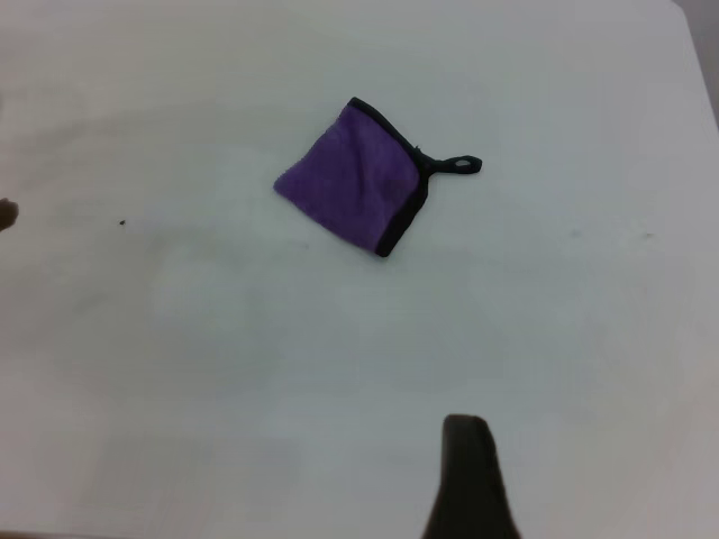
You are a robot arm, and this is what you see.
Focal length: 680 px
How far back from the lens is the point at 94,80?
Approximately 653 millimetres.
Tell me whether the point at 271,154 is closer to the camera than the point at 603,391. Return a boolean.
False
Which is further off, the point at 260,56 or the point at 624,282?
The point at 260,56.
